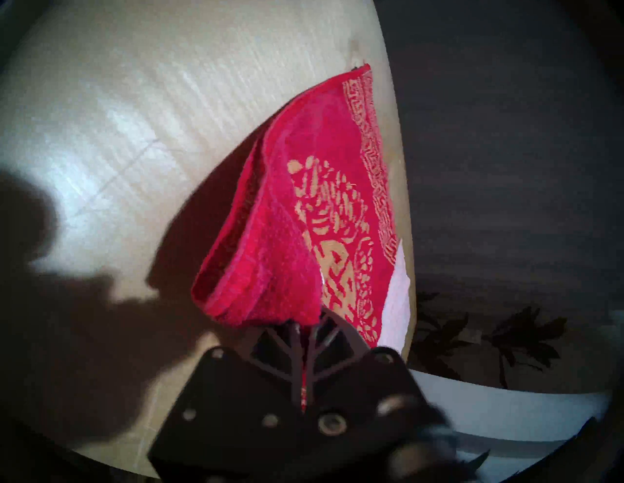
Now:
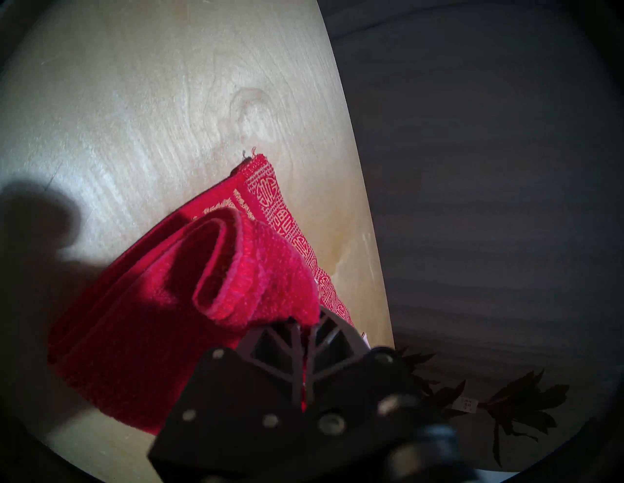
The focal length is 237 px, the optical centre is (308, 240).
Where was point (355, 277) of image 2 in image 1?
[401, 186]
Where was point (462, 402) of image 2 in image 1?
[467, 333]
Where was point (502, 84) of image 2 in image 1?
[501, 45]
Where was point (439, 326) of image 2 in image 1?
[444, 265]
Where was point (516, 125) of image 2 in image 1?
[514, 80]
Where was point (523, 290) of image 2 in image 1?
[521, 227]
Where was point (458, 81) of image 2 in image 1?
[465, 40]
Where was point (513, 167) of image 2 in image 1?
[512, 116]
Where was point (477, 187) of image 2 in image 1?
[481, 133]
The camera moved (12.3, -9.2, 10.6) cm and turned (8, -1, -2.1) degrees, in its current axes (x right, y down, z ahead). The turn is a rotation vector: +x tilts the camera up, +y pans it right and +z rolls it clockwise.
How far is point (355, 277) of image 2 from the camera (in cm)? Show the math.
Match in image 1: (401, 186)
Lens distortion: small
Corrected for the turn = (401, 186) rotated by (-8, 1, 2.1) degrees = (405, 223)
Disparity in y = 223 - 277 = -54 px
Pixels from centre = 223 - 240 = -17 px
Depth = (focal length * move down - pixels from centre * move ahead) / disparity = (237 * (-9.2) - (-17) * 10.6) / (-54) = (-2180.4 - (-180.2)) / (-54) = -2000.2 / (-54) = 37.0 cm
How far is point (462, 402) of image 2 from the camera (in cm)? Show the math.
Match in image 1: (467, 333)
Lens distortion: too large to triangulate
Depth by eye: about 103.0 cm
